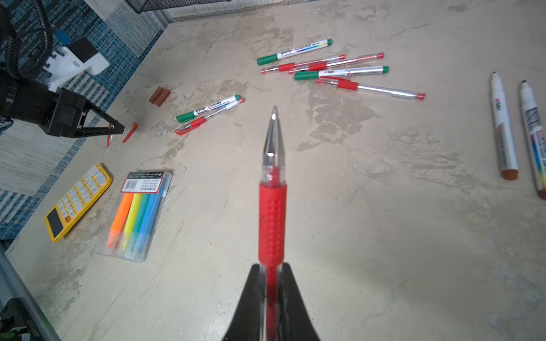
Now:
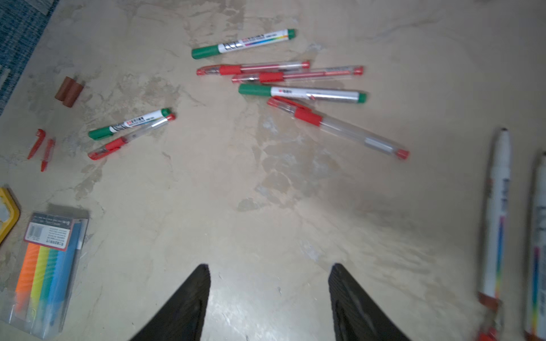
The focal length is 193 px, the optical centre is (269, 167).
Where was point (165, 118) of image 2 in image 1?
[237, 101]
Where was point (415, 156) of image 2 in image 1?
[431, 97]
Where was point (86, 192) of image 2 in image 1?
[170, 157]
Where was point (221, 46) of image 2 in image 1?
[279, 54]
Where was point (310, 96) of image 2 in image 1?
[348, 73]
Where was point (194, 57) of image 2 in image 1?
[258, 63]
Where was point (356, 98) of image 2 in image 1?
[381, 69]
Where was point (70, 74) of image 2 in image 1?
[160, 85]
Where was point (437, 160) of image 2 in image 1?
[447, 98]
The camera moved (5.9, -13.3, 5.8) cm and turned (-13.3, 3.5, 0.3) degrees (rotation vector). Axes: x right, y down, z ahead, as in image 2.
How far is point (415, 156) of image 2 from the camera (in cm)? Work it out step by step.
Same point in image 1: (431, 97)
Lens distortion: small
With the camera's turn undone = (431, 97) rotated by (13.3, -3.5, -0.3) degrees = (429, 45)
Shift in y = 45 − 156 = -111 px
Pixels from centre = 45 − 167 = -122 px
Depth = (focal length × move down − pixels from centre × move ahead) ÷ shift = (193 × (-13.3) − (-122) × 5.8) ÷ (-111) = (-2566.9 − (-707.6)) ÷ (-111) = -1859.3 ÷ (-111) = 16.8 cm
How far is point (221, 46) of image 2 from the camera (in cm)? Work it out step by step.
Same point in image 1: (279, 54)
Lens distortion: small, but non-square pixels can throw off triangulation
Depth ≈ 25.3 cm
